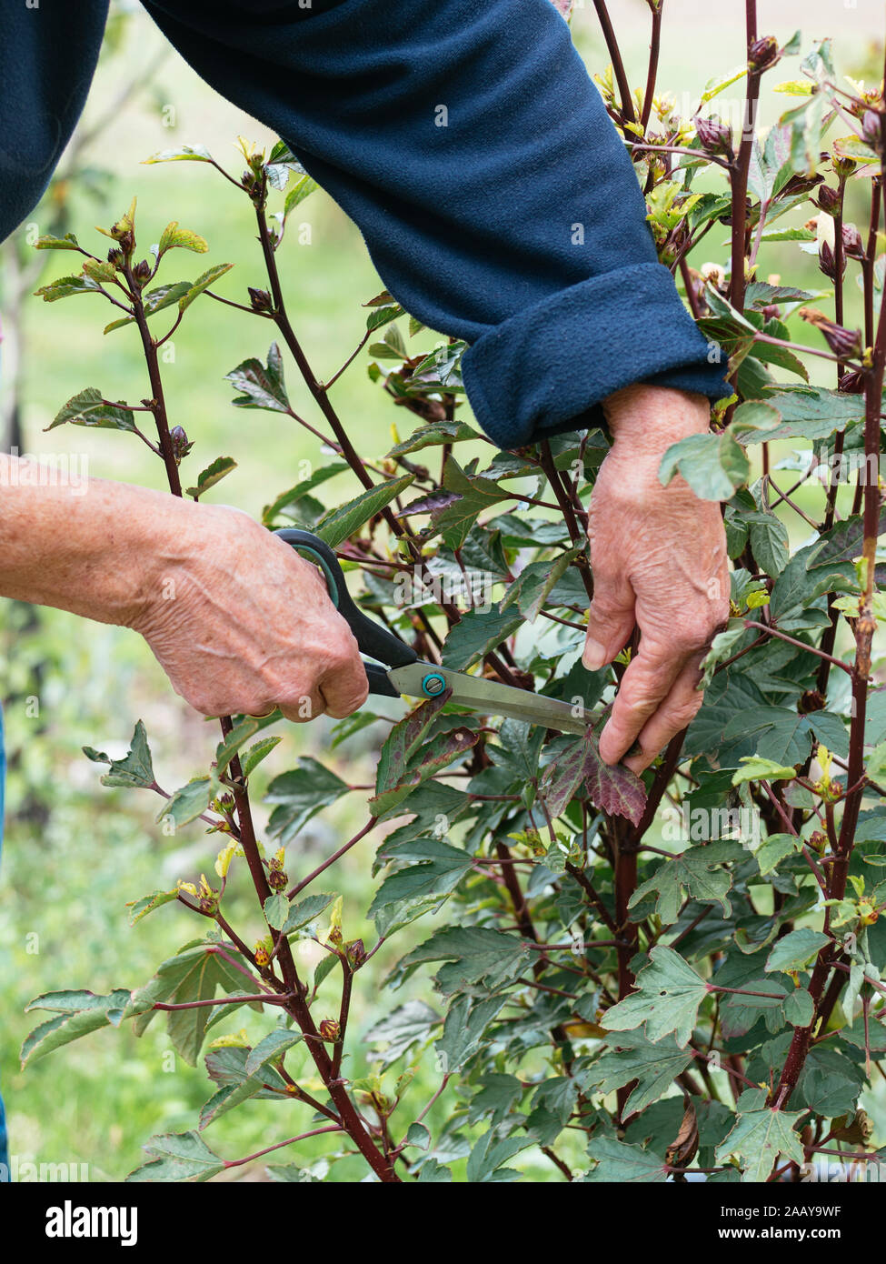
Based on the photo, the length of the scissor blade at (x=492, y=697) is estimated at 0.10m.
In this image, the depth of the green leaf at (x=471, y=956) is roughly 0.89m.
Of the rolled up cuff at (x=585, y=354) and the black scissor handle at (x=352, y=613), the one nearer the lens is the rolled up cuff.
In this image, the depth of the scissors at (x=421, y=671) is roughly 0.89m.
